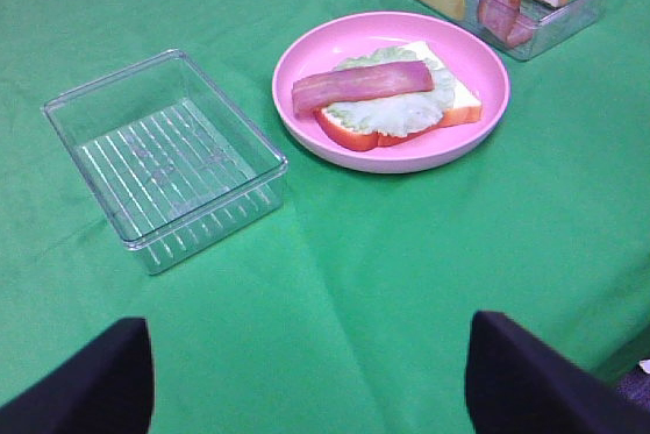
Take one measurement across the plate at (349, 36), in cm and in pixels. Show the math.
Actual size ≈ 20.7 cm
Edge pixels: (272, 92), (509, 92)
Apparent size = 509 - 272 = 237 px
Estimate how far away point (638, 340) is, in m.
0.433
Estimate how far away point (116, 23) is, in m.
0.657
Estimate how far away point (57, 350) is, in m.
0.393
